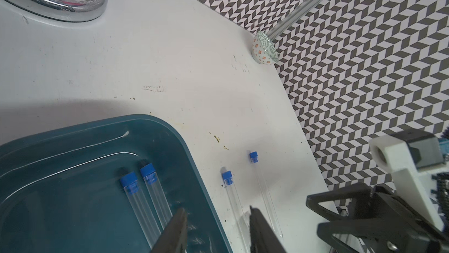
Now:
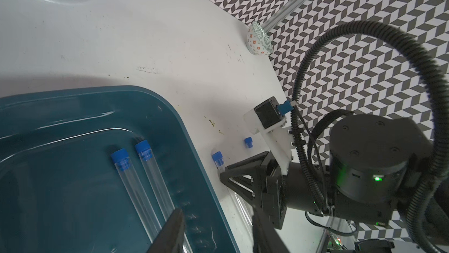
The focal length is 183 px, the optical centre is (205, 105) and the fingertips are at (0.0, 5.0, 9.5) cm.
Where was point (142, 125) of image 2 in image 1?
[148, 148]
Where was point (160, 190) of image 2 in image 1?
[164, 213]
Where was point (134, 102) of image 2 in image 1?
[140, 128]
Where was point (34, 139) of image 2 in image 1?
[43, 170]
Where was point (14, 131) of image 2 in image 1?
[24, 164]
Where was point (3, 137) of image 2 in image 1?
[13, 169]
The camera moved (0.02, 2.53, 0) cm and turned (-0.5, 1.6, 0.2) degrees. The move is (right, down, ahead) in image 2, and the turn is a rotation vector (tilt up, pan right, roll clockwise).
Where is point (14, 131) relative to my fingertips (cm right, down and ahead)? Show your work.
Match in image 1: (24, 164)
Lens distortion: small
Corrected for the turn = (24, 164) rotated by (0.5, -1.6, -0.2) degrees = (14, 165)
Disparity in y = 165 − 131 = 34 px
Pixels from centre = 165 − 105 = 60 px
Depth = (focal length × move down − pixels from centre × move ahead) ÷ disparity = (183 × 2.53 − 60 × 0) ÷ 34 = (462.99 − 0) ÷ 34 = 462.99 ÷ 34 = 13.6 cm
Right of the camera ≈ -14.3 cm
Down from the camera ≈ 1.8 cm
Offset = (right, down, depth) − fingertips = (-14.3, 1.8, 13.6) − (0.0, 5.0, 9.5) = (-14.3, -3.2, 4.1) cm
Between the fingers? no
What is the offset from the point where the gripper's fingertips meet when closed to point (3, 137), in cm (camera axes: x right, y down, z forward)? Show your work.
Match in image 1: (13, 169)
Lens distortion: small
Corrected for the turn = (13, 169) rotated by (0.5, -1.6, -0.2) degrees = (3, 170)
Disparity in y = 170 − 137 = 33 px
Pixels from centre = 170 − 105 = 65 px
Depth = (focal length × move down − pixels from centre × move ahead) ÷ disparity = (183 × 2.53 − 65 × 0) ÷ 33 = (462.99 − 0) ÷ 33 = 462.99 ÷ 33 = 14.0 cm
Right of the camera ≈ -15.6 cm
Down from the camera ≈ 2.2 cm
Offset = (right, down, depth) − fingertips = (-15.6, 2.2, 14.0) − (0.0, 5.0, 9.5) = (-15.6, -2.8, 4.5) cm
Between the fingers? no
